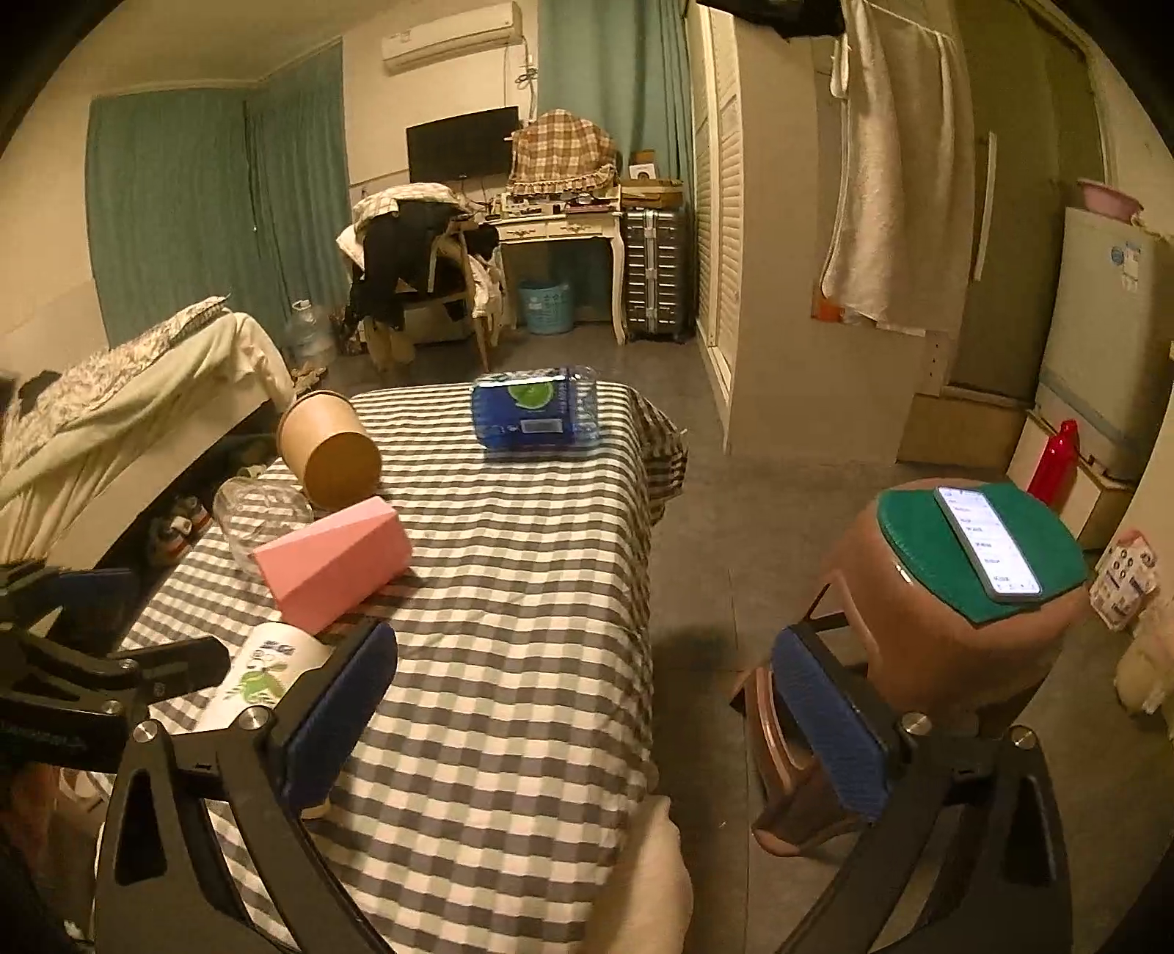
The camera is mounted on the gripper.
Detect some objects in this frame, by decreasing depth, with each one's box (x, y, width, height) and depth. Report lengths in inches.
blue plastic bucket: [518, 281, 56, 54], 94.4 in
clear plastic container: [289, 299, 49, 71], 91.3 in
silver suitcase: [624, 209, 69, 131], 83.7 in
brown plastic stool: [732, 662, 132, 194], 16.5 in
blue plastic bottle: [471, 366, 129, 85], 14.8 in
clear plastic container: [213, 477, 100, 101], 13.4 in
brown paper cup: [277, 390, 105, 120], 12.2 in
pink box: [254, 497, 158, 137], 8.6 in

